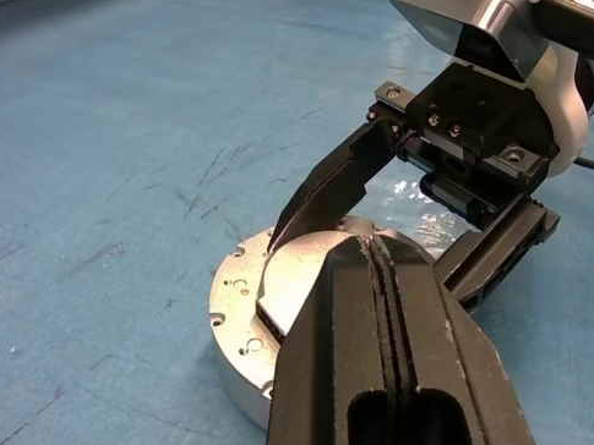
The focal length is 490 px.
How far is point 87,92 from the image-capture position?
0.398m

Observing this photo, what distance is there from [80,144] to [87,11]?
319mm

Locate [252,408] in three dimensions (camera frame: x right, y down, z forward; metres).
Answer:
(-0.015, 0.064, 0.168)

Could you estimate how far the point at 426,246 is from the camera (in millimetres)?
265

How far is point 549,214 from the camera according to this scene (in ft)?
0.553

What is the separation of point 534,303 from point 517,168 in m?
0.101

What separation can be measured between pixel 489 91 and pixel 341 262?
11.6cm

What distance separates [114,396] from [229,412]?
0.044 m

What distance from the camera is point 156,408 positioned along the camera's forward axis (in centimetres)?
18.6

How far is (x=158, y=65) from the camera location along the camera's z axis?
449 mm

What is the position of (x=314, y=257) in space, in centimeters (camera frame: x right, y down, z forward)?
(0.7, 1.4, 18.8)

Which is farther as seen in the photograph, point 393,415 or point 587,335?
point 587,335

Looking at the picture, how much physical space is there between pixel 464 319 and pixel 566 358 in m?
0.167

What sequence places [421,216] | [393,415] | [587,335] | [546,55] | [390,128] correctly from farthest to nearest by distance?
1. [421,216]
2. [587,335]
3. [390,128]
4. [546,55]
5. [393,415]

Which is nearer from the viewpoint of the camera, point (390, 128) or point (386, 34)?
point (390, 128)

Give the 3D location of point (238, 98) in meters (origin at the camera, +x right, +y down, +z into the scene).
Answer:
(-0.048, -0.102, 0.401)

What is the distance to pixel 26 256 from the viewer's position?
0.248m

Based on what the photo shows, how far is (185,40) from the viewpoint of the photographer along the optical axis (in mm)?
501

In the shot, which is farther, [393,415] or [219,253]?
[219,253]

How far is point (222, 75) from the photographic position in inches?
17.13

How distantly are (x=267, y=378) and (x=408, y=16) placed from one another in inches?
4.82

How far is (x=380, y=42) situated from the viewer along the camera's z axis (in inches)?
20.47

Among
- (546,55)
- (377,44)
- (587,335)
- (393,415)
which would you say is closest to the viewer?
(393,415)
